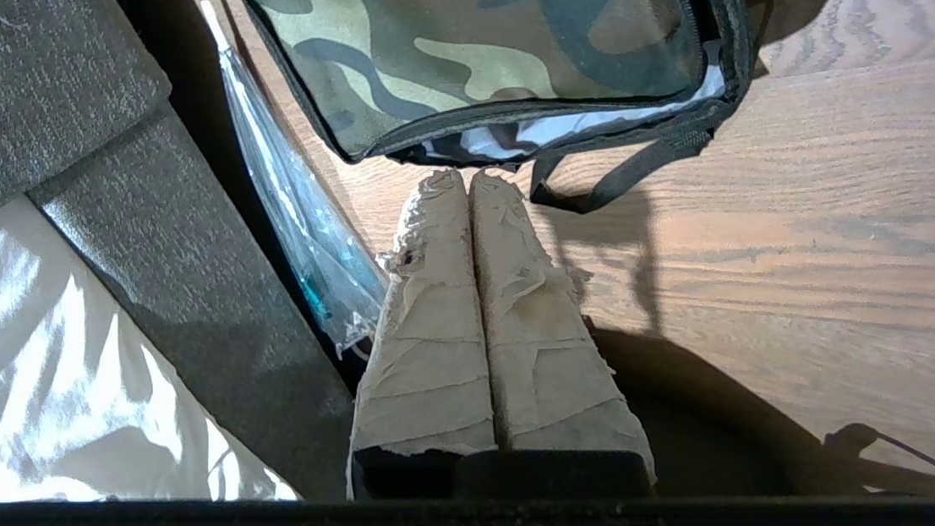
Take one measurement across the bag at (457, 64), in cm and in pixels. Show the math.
Actual size: about 32.6 cm
Endpoints: (279, 64), (752, 64)
Apparent size = 752 - 279 = 473 px
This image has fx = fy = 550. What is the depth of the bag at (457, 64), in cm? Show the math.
Distance from the camera = focal length * actual size / apparent size = 550 * 32.6 / 473 = 37.9 cm
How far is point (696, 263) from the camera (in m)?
0.57
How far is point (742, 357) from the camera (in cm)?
61.0
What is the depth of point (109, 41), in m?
0.66
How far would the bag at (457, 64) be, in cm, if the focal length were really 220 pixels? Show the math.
Distance from the camera = focal length * actual size / apparent size = 220 * 32.6 / 473 = 15.2 cm
